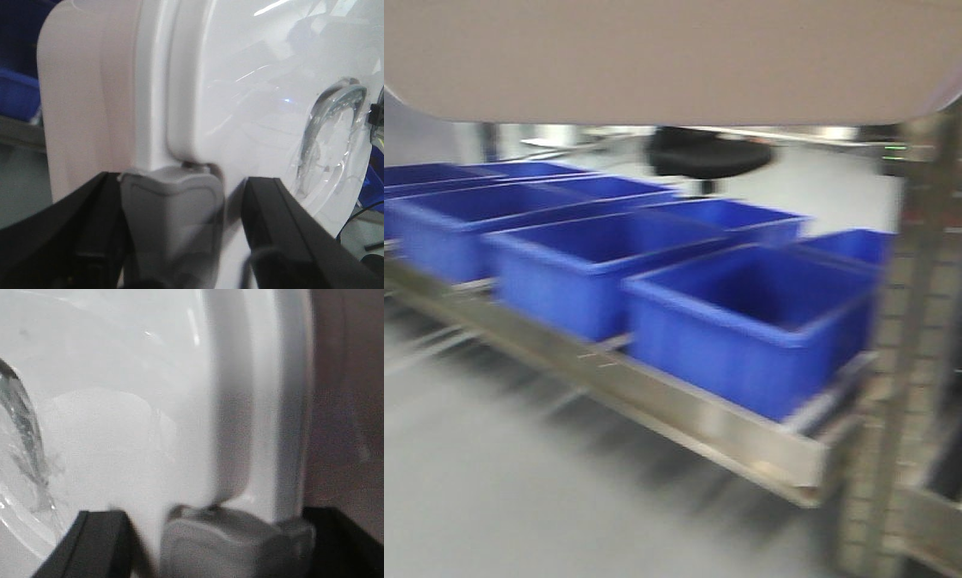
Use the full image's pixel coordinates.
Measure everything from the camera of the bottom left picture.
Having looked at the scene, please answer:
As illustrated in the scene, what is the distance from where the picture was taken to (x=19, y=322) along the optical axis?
0.12 metres

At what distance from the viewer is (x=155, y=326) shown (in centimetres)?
8.3

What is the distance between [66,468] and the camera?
131 millimetres

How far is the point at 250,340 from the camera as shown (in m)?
0.07

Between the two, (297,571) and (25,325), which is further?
(25,325)

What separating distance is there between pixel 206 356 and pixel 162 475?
3.0cm

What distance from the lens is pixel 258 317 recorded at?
0.243 ft

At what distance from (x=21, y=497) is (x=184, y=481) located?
0.12 m

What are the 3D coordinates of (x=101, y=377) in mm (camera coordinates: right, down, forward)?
(-22, -14, 104)

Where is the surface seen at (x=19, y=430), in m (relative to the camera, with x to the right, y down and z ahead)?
(-0.059, -0.001, 0.148)

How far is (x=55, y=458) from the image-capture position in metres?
0.14

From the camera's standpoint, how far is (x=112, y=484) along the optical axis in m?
0.11

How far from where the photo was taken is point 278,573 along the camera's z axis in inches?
3.24

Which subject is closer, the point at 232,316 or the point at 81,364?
the point at 232,316

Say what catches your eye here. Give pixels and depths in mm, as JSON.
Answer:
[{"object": "bin", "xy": [142, 359], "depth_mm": 89}]

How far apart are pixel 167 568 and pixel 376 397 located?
0.203 feet
